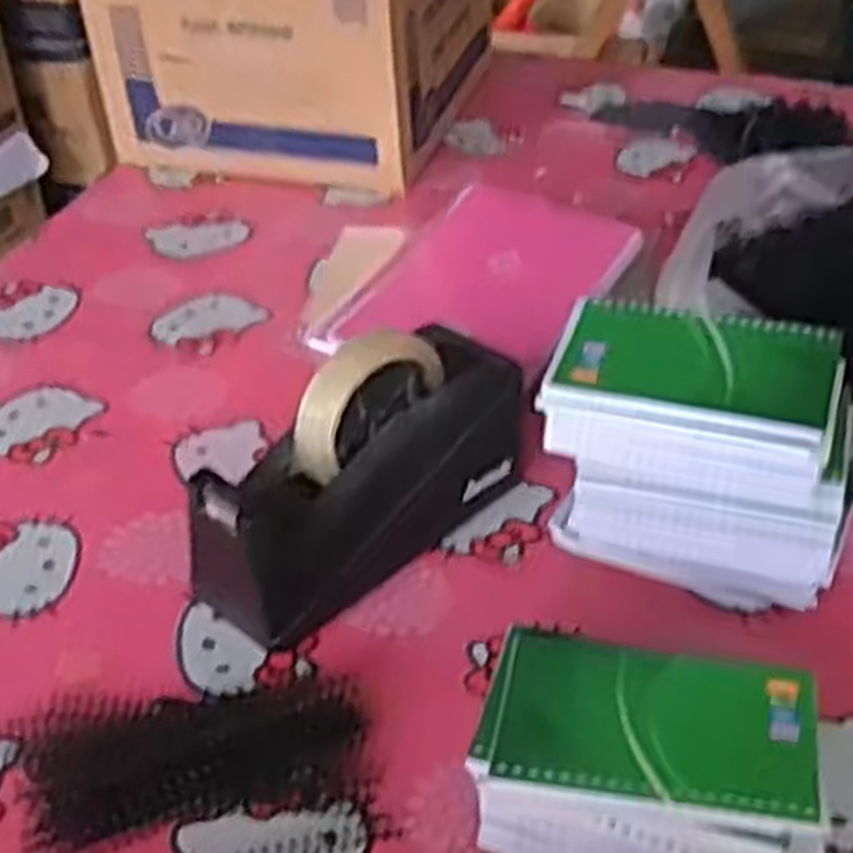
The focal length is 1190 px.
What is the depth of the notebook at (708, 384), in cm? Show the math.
Endpoints: (547, 374), (842, 392)
Physical size ≈ 14.4 cm
Size in the image = √((842 − 547)² + (392 − 374)²) = 296 px
Distance from the camera = focal length × physical size / size in the image = 1190 × 14.4 / 296 = 57.9 cm
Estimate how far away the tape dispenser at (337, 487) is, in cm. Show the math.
Endpoints: (198, 602), (502, 353)
Physical size ≈ 21.7 cm
Size in the image = √((502 − 198)² + (602 − 353)²) = 393 px
Distance from the camera = focal length × physical size / size in the image = 1190 × 21.7 / 393 = 65.7 cm
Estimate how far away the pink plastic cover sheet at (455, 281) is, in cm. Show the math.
Endpoints: (307, 341), (644, 237)
Physical size ≈ 25.9 cm
Size in the image = √((644 − 307)² + (341 − 237)²) = 353 px
Distance from the camera = focal length × physical size / size in the image = 1190 × 25.9 / 353 = 87.3 cm
